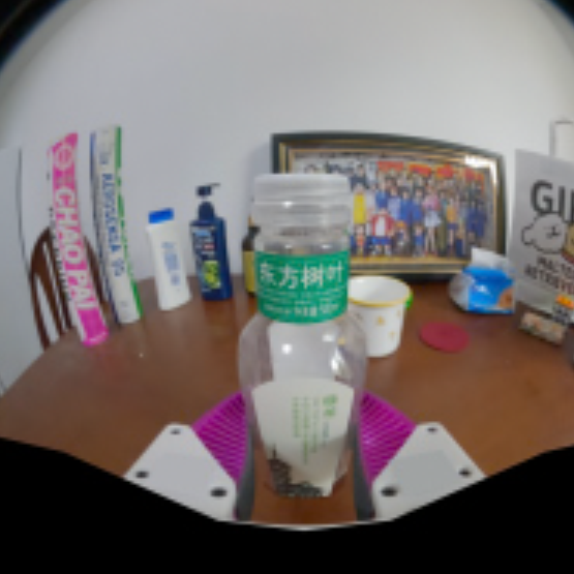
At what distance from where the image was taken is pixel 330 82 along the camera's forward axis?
0.523m

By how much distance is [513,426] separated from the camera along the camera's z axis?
187 mm

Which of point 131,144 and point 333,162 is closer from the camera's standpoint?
point 333,162

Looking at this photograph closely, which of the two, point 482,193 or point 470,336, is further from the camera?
point 482,193

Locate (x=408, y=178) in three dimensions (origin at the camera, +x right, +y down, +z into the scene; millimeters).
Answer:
(274, -250, 542)

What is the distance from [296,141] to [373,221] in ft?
0.819

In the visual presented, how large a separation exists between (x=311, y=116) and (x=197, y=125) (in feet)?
0.969

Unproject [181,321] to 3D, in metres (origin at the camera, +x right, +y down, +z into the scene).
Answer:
(-0.201, 0.065, 0.485)

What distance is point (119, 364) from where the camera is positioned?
0.355 metres

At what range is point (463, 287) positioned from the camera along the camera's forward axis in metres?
0.438

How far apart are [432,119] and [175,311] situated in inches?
30.41

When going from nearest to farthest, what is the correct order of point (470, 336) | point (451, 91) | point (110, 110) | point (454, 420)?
1. point (454, 420)
2. point (470, 336)
3. point (451, 91)
4. point (110, 110)

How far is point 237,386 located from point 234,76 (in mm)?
705

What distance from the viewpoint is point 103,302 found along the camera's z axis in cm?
56.7

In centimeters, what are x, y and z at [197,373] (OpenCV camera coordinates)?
(-12.4, 11.8, 34.3)

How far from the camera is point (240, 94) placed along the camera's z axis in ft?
1.806

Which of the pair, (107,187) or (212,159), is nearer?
(107,187)

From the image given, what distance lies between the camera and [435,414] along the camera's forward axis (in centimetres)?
24.4

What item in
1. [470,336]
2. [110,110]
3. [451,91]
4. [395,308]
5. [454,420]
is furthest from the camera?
[110,110]

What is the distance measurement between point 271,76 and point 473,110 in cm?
56.1

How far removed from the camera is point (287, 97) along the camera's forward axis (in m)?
0.548

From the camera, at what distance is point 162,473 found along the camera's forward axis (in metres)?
0.064

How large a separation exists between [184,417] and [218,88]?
0.719 metres
